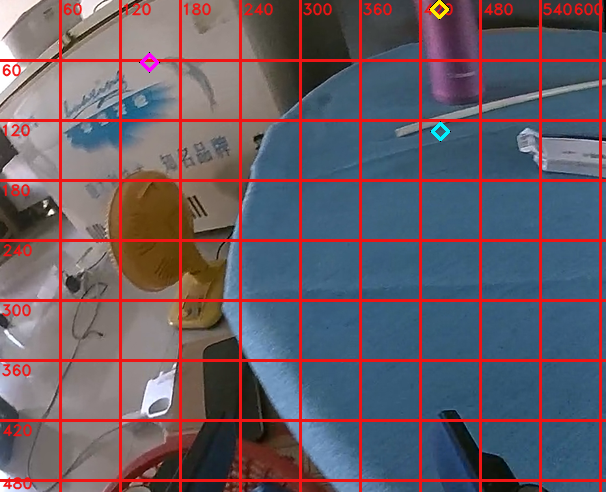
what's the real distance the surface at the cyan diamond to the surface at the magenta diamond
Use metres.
0.892
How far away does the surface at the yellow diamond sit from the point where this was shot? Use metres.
0.334
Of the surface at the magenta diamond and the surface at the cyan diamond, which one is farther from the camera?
surface at the magenta diamond
